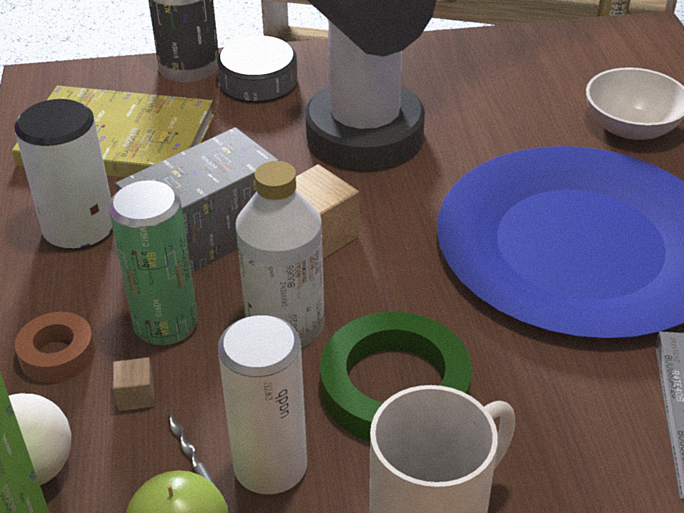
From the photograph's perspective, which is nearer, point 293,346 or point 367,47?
point 293,346

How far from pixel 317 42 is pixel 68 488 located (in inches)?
24.94

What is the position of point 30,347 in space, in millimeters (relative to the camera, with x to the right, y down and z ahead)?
(-245, 72, 817)

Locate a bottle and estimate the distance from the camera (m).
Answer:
(281, 253), 0.766 m

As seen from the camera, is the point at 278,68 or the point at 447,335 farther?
the point at 278,68

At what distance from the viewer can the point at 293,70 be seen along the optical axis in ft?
3.62

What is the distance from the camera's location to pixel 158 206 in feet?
2.50

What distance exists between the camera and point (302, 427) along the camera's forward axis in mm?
708

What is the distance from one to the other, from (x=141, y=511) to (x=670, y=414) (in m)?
0.40

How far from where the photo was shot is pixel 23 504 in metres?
0.67

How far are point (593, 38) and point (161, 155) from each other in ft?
1.72

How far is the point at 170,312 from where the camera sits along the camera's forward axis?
816 mm

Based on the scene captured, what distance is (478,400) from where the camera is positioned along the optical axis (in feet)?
2.61

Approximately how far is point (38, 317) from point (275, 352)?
27.7 cm

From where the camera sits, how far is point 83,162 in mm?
874

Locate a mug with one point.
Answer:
(436,451)

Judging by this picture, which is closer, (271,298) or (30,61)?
(271,298)

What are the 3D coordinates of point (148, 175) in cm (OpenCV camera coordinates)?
(-16.6, -6.9, 88.9)

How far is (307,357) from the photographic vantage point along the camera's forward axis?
831 mm
